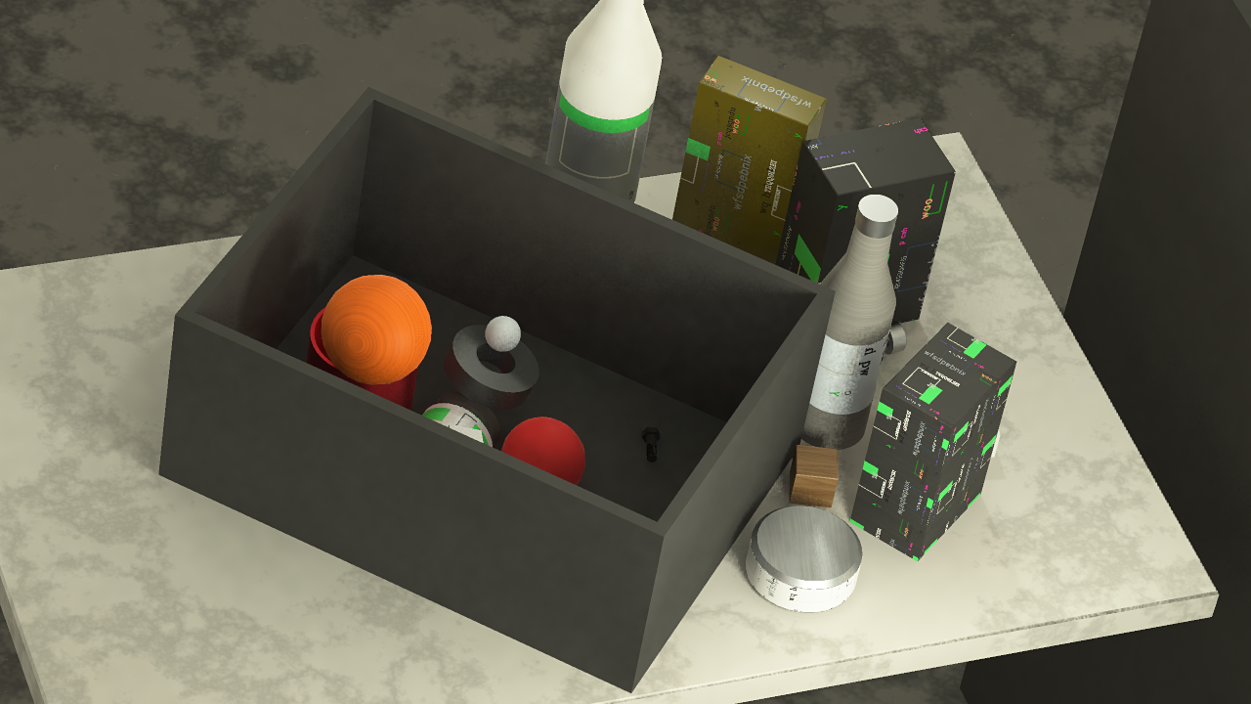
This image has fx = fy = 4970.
The depth at the ball at (x=502, y=333) is 3.76 m.
Relative to the camera, the box at (x=744, y=155) sits at a depth of 3.90 m.
The distance from the camera to the bolt at (x=650, y=442) comes out to 3.82 m.
